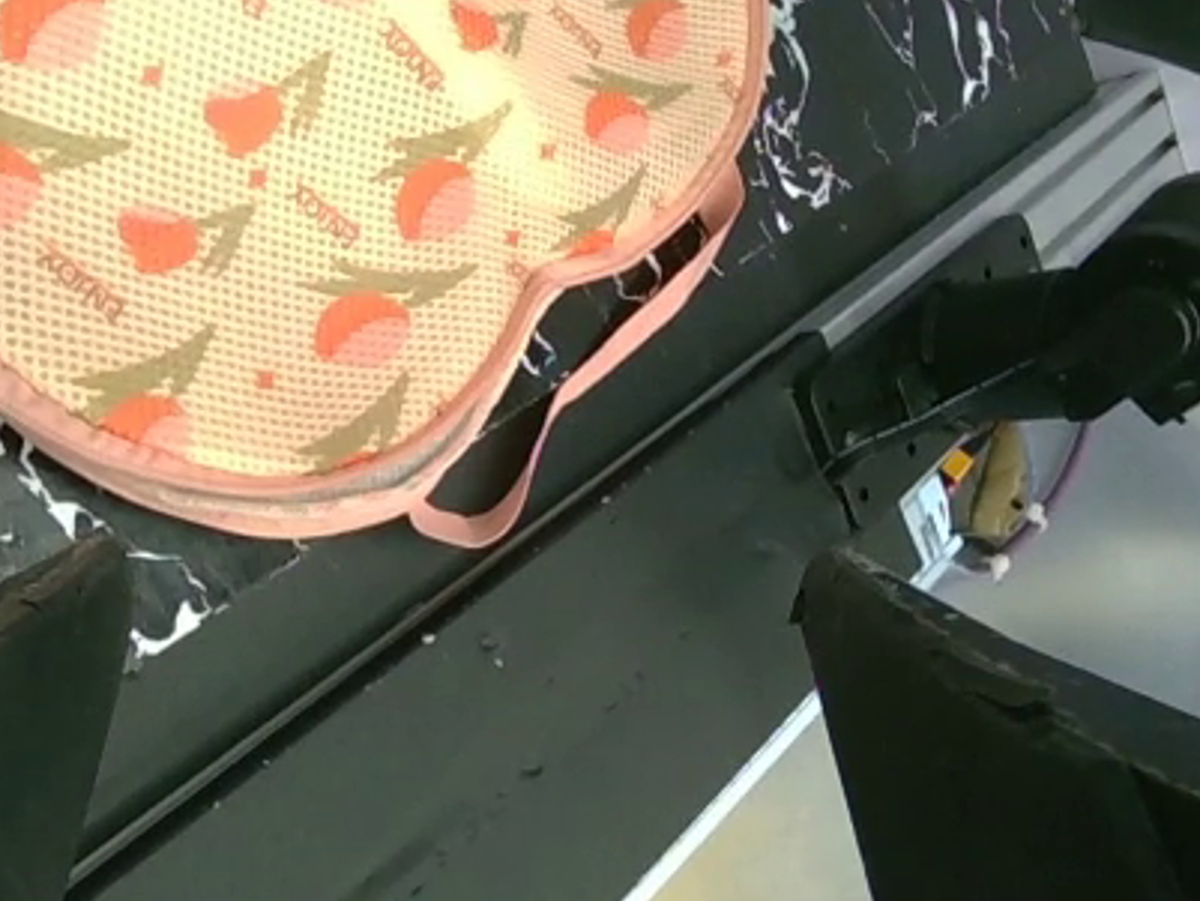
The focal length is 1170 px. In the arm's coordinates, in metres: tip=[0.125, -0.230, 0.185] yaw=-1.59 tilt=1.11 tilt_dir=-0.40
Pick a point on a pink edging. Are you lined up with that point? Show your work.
Pink edging: pixel (106, 459)
Going straight down, the gripper lands at: (49, 565)
Gap right in the image ≈ 0.000 m
Gap up in the image ≈ 0.024 m
Image right, in the arm's axes = (cos(yaw), sin(yaw)) = (cos(-1.59), sin(-1.59)) = (-0.019, -1.000)
Image up, in the arm's axes = (-sin(yaw), cos(yaw)) = (1.000, -0.019)
Move = gap right × image right + gap up × image up = 0.000 × (-0.019, -1.000) + 0.024 × (1.000, -0.019) = (0.024, 0.000) m
Goal = tip + move = (0.125, -0.230) + (0.024, 0.000) = (0.149, -0.230) m
Length of the move = √(0.024² + 0.000²) = 0.024 m
Lined up (within 0.02 m)? 0.024 ≥ 0.02, so no
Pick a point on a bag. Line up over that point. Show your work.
Bag: pixel (231, 139)
Going straight down, the gripper lands at: (49, 565)
Gap right in the image ≈ 0.034 m
Gap up in the image ≈ 0.112 m
Image right, in the arm's axes = (cos(yaw), sin(yaw)) = (cos(-1.59), sin(-1.59)) = (-0.019, -1.000)
Image up, in the arm's axes = (-sin(yaw), cos(yaw)) = (1.000, -0.019)
Move = gap right × image right + gap up × image up = 0.034 × (-0.019, -1.000) + 0.112 × (1.000, -0.019) = (0.111, -0.036) m
Goal = tip + move = (0.125, -0.230) + (0.111, -0.036) = (0.236, -0.266) m
Length of the move = √(0.111² + (-0.036)²) = 0.117 m
Lined up already (within 0.02 m)? 0.117 ≥ 0.02, so no
